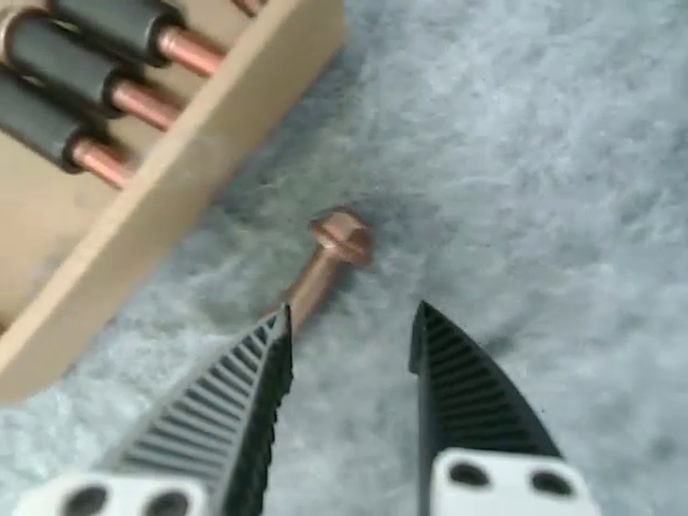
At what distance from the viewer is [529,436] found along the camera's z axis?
0.263 feet

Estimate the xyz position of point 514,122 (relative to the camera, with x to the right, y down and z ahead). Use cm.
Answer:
(4.7, -3.8, 13.4)

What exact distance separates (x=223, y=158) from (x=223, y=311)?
48 mm

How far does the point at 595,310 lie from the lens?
132 millimetres

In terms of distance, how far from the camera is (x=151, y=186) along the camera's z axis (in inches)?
4.35

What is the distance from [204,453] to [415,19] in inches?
4.81

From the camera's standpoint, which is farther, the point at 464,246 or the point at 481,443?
the point at 464,246

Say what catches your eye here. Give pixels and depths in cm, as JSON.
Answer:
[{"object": "copper bolt", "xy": [328, 260], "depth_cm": 13.6}, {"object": "cardboard box", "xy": [183, 172], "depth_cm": 11.8}]

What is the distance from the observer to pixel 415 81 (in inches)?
5.43

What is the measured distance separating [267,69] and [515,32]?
7.0 cm

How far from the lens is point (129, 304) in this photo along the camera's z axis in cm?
15.7

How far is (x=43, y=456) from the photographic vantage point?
0.17 meters

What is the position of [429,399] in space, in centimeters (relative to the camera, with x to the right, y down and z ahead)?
(1.6, 2.6, 9.0)

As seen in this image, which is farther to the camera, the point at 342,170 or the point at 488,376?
the point at 342,170

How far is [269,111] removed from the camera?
5.23 inches

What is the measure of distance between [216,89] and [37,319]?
0.229ft

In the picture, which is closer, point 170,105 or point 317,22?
point 317,22

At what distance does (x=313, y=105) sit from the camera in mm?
143
